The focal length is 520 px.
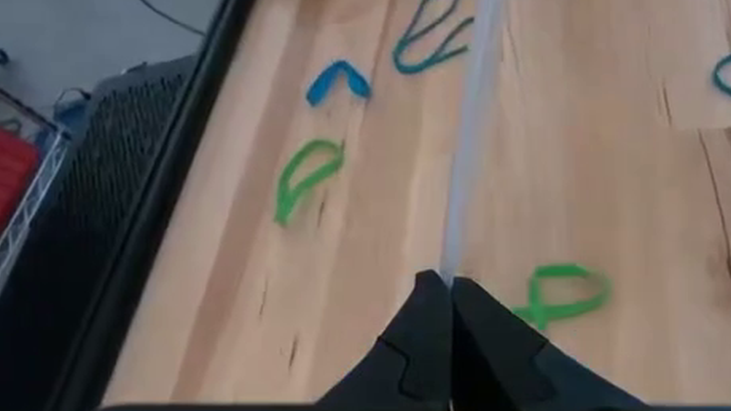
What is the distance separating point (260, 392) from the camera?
281 mm

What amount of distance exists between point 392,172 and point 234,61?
209mm

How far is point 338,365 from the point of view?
27.0 cm

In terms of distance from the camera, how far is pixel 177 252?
361mm

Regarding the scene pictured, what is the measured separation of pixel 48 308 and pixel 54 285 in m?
0.028

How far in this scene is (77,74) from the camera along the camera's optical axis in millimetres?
2260

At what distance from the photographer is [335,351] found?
0.901 feet

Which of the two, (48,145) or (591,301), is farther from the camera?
(48,145)

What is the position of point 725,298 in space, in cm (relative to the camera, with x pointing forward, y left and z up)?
(21.1, -15.6, -4.0)

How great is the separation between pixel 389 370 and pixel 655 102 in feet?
0.880

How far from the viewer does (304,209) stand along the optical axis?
334 mm

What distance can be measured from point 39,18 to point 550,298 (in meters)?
3.175

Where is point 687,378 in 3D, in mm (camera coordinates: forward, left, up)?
(202, -133, -72)

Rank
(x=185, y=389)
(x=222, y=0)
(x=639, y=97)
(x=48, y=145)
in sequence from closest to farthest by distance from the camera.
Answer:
(x=639, y=97) → (x=185, y=389) → (x=222, y=0) → (x=48, y=145)

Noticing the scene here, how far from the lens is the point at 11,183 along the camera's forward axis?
1.094m

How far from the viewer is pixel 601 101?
28.4cm

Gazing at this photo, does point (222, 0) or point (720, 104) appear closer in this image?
point (720, 104)

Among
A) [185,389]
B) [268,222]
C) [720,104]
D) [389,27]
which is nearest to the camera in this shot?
[720,104]

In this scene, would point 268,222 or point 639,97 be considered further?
point 268,222

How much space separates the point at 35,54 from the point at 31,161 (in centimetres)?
173.5

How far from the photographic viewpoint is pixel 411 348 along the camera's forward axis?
71mm

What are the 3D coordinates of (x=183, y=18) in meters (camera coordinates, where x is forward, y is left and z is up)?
(2.123, 0.721, 0.748)

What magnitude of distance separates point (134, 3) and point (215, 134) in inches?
91.19
